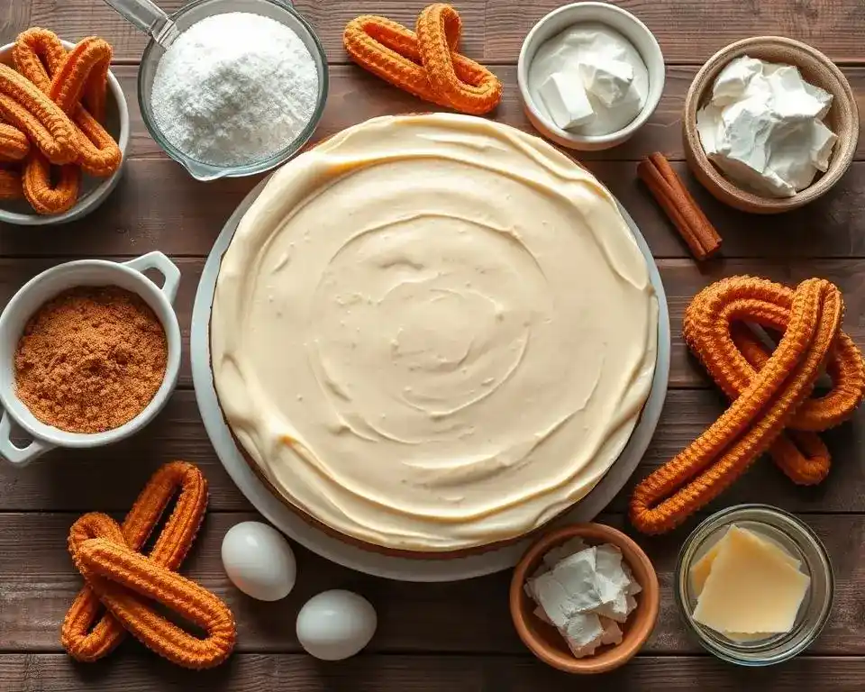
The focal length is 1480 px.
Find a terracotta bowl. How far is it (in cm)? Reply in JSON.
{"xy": [833, 121], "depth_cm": 95.3}
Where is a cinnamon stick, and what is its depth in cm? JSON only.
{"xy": [679, 205], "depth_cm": 96.0}
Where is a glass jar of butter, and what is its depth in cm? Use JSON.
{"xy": [783, 539], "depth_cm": 91.8}
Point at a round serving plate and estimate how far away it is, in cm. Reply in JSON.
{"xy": [377, 558], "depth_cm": 89.7}
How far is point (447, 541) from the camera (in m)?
0.86
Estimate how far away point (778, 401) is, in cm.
90.7
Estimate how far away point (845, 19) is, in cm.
99.7
